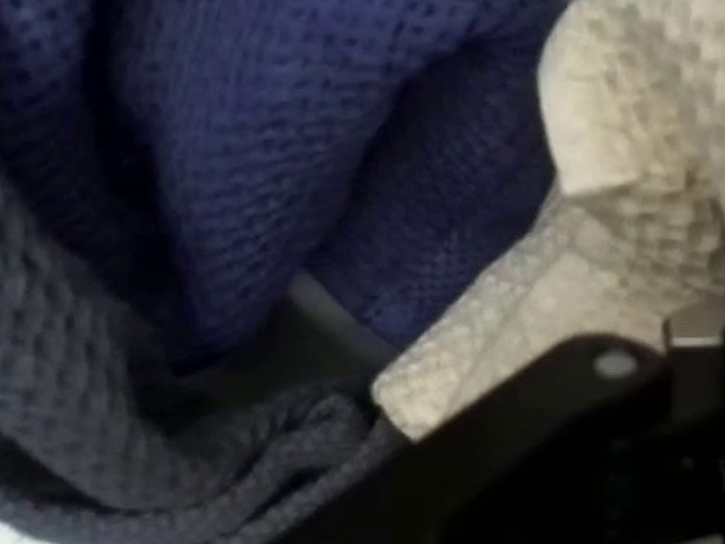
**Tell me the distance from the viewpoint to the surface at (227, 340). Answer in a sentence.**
In camera coordinates, the surface at (227, 340) has a depth of 24.1 cm.

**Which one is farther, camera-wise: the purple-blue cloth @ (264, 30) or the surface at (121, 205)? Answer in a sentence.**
Comparing how far the purple-blue cloth @ (264, 30) and the surface at (121, 205) are from the camera, the farther is the surface at (121, 205).

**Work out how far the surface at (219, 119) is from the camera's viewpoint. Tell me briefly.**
The surface at (219, 119) sits 20.7 cm from the camera.

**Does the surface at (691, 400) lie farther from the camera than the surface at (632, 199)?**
No

